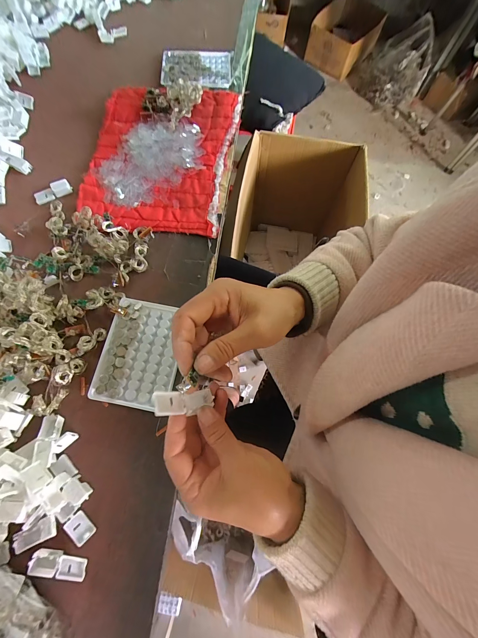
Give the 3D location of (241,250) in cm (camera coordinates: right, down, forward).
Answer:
(0.8, -27.6, 108.1)

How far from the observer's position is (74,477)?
0.30 m

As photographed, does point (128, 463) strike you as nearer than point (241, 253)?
Yes

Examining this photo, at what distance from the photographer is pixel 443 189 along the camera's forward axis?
4.470ft

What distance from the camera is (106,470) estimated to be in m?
0.31

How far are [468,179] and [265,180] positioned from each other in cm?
84.4

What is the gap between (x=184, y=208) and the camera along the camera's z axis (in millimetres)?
416

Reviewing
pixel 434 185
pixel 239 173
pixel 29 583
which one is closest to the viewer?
pixel 29 583

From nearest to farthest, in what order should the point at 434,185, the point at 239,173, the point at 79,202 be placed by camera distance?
the point at 79,202, the point at 239,173, the point at 434,185

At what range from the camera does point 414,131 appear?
150.7 cm

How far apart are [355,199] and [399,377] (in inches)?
37.17

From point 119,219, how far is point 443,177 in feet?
5.47

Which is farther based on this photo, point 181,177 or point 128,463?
point 181,177

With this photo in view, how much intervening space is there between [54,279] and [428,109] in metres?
2.11

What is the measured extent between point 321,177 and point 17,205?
83.0 centimetres

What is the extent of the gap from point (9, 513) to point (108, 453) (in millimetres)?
100

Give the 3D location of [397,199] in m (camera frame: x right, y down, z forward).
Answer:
(0.796, -0.598, 1.343)

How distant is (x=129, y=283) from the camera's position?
0.38 m

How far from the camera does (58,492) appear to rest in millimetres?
281

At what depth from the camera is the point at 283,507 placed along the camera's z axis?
217mm

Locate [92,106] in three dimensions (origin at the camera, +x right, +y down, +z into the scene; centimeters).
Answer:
(-26.6, -38.5, 48.5)

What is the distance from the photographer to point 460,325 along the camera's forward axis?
159 millimetres

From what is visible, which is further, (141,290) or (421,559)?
(141,290)
